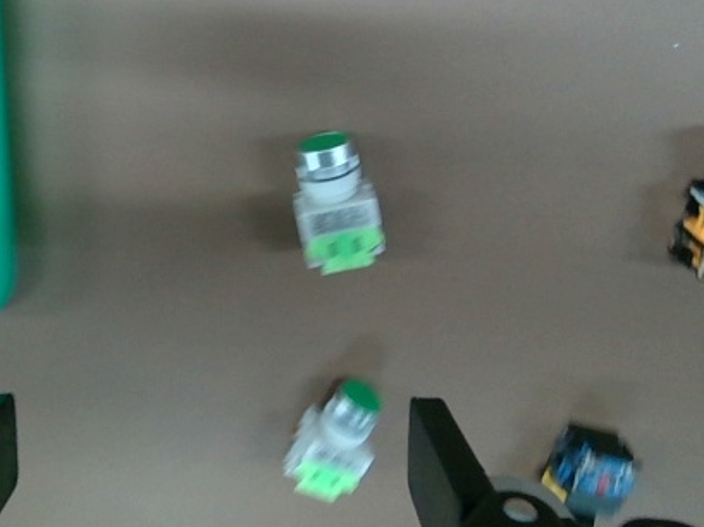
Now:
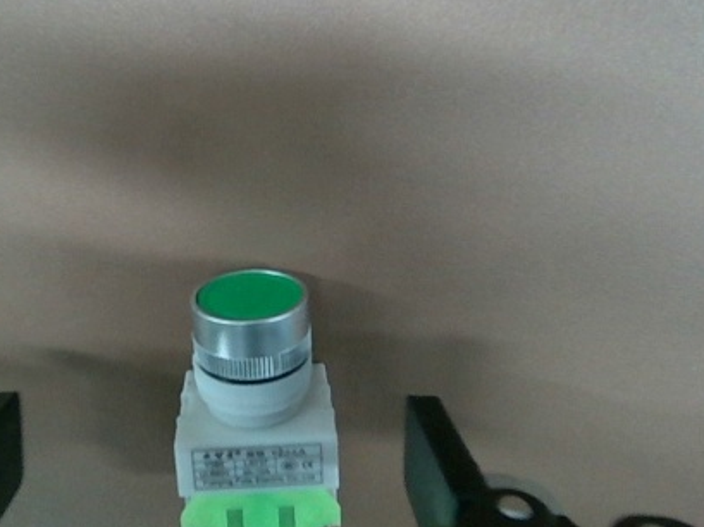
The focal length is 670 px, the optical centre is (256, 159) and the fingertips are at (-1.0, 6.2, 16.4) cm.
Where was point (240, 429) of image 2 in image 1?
[328, 205]
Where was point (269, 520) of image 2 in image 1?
[349, 247]
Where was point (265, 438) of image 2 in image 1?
[340, 206]
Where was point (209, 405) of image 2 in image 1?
[312, 195]
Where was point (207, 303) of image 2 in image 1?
[305, 148]
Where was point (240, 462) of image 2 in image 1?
[331, 219]
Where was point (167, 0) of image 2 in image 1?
out of view
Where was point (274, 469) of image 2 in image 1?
[347, 220]
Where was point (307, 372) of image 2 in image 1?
[356, 174]
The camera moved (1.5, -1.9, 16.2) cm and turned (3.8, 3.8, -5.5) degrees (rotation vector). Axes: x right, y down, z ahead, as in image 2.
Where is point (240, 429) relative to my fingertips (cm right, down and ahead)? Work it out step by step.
In image 1: (328, 205)
Lens distortion: small
Without the rotation = (328, 205) rotated by (-3.8, -3.8, 5.5) degrees = (277, 254)
Disparity in y = 254 − 429 = -175 px
Pixels from centre = 254 − 159 = 95 px
Depth = (focal length × move down − pixels from centre × move ahead) ÷ disparity = (670 × (-1.9) − 95 × 16.2) ÷ (-175) = (-1273 − 1539) ÷ (-175) = -2812 ÷ (-175) = 16.1 cm
Right of the camera = (x − centre x) × depth ÷ focal length = (240 − 256) × 16.1 ÷ 670 = -0.4 cm
Down from the camera = (y − centre y) × depth ÷ focal length = (429 − 159) × 16.1 ÷ 670 = 6.5 cm
From the fingertips = (right, down, depth) − fingertips = (-0.4, 6.5, 16.1) − (-1.0, 6.2, 16.4) = (0.6, 0.3, -0.3) cm
If I closed now, would that point be between the fingertips? yes
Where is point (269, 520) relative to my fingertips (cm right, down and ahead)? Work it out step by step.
In image 1: (349, 247)
Lens distortion: small
Without the rotation = (349, 247) rotated by (-3.8, -3.8, 5.5) degrees = (294, 298)
Disparity in y = 298 − 520 = -222 px
Pixels from centre = 298 − 159 = 139 px
Depth = (focal length × move down − pixels from centre × move ahead) ÷ disparity = (670 × (-1.9) − 139 × 16.2) ÷ (-222) = (-1273 − 2251.8) ÷ (-222) = -3524.8 ÷ (-222) = 15.9 cm
Right of the camera = (x − centre x) × depth ÷ focal length = (269 − 256) × 15.9 ÷ 670 = 0.3 cm
Down from the camera = (y − centre y) × depth ÷ focal length = (520 − 159) × 15.9 ÷ 670 = 8.6 cm
From the fingertips = (right, down, depth) − fingertips = (0.3, 8.6, 15.9) − (-1.0, 6.2, 16.4) = (1.3, 2.4, -0.5) cm
If I closed now, would that point be between the fingertips? no
